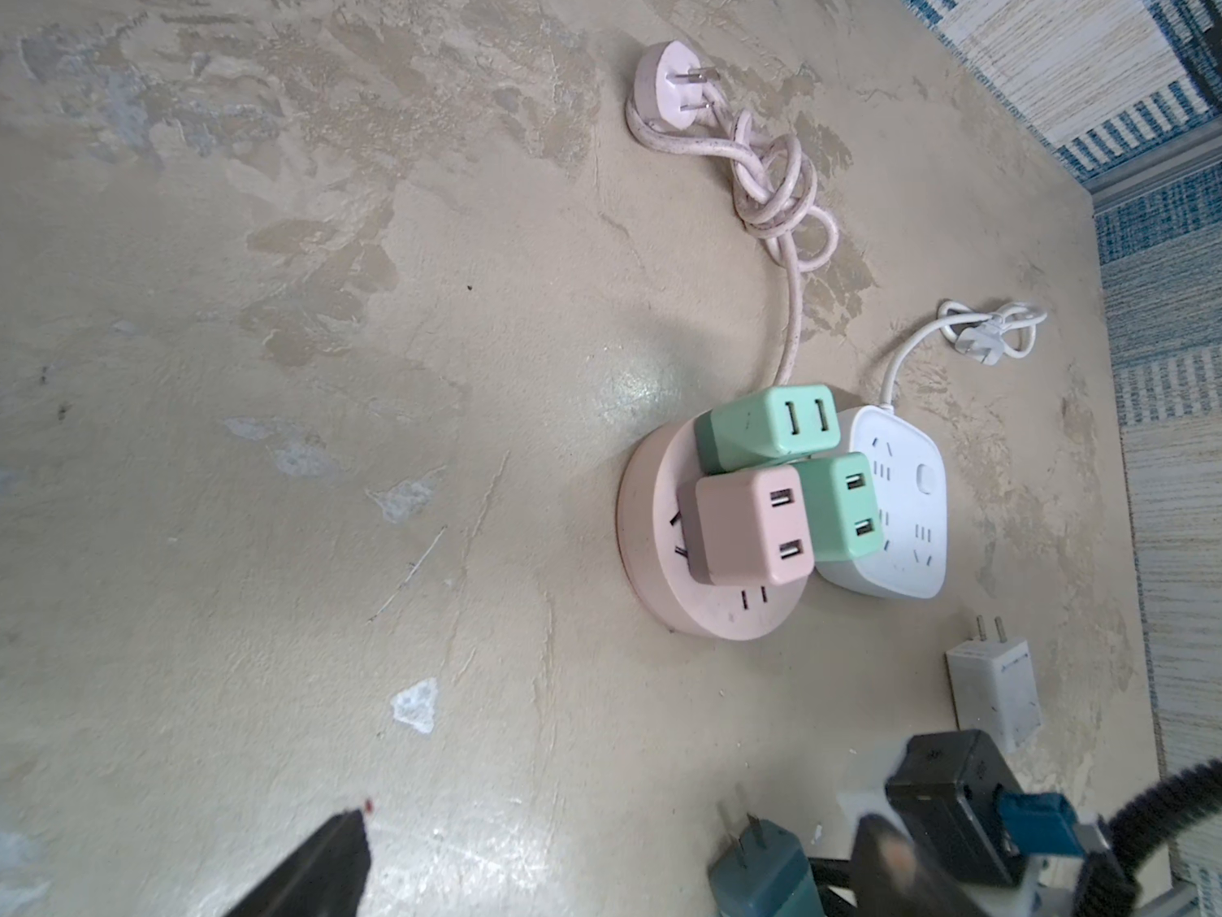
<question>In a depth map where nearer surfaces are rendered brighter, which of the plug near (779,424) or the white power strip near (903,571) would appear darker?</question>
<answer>the white power strip</answer>
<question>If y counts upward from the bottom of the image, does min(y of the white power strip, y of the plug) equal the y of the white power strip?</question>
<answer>yes</answer>
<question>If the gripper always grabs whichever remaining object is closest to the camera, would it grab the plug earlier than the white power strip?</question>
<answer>yes</answer>
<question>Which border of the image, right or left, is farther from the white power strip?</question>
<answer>left</answer>
